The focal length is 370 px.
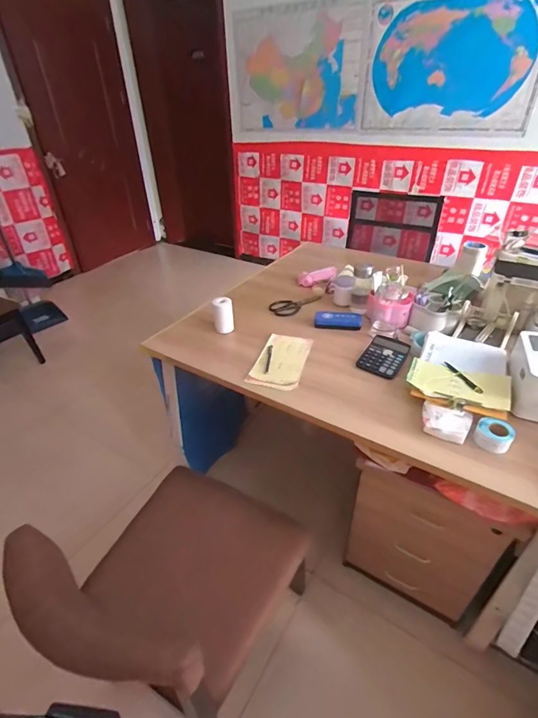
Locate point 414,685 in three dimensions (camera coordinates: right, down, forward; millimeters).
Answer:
(413, 927, 1050)

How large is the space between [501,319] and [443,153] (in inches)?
61.39

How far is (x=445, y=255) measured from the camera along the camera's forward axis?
8.118ft

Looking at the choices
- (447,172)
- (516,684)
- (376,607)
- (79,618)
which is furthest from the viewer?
(447,172)

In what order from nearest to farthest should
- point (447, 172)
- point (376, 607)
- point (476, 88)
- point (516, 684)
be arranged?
1. point (516, 684)
2. point (376, 607)
3. point (476, 88)
4. point (447, 172)

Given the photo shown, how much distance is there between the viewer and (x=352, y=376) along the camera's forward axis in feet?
3.375

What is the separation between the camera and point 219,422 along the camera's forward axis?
71.75 inches

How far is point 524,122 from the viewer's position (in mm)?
1956

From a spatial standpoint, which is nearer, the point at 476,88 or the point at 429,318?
the point at 429,318

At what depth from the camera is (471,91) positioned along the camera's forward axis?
6.546 ft

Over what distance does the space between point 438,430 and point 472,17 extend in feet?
7.247

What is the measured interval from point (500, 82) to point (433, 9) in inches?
20.25

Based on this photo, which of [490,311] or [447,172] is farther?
[447,172]

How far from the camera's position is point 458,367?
97.2cm

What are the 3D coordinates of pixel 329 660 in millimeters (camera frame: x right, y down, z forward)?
(181, 909, 1114)

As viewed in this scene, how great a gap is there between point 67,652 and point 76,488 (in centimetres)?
113.9

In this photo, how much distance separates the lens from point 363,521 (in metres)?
1.102

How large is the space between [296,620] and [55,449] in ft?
4.071

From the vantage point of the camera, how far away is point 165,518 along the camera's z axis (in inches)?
40.55

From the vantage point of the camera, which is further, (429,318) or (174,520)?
(429,318)

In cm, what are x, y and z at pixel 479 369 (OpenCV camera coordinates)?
(53.4, 2.7, 93.8)

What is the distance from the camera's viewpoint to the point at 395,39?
2.060 m

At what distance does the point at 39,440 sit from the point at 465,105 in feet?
9.221
